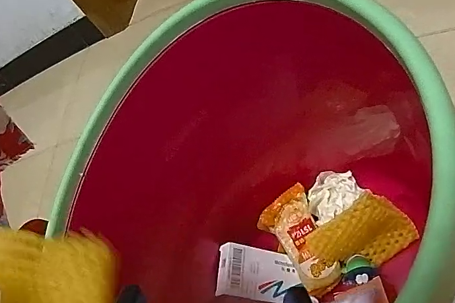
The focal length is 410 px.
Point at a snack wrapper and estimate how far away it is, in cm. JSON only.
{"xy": [295, 232], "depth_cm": 37.3}
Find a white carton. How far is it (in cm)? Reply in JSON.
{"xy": [252, 274], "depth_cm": 36.4}
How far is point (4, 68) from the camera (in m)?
1.578
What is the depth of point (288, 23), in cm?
21.6
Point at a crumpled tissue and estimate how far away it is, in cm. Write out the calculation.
Location: (335, 195)
Edge pixels: (309, 211), (352, 175)
Size in the image = sqrt((352 - 309)**2 + (211 - 175)**2) = 56 px
True size ~ 5.4 cm
Depth = focal length * true size / size in the image = 410 * 5.4 / 56 = 39.5 cm
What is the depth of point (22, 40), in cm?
146.0
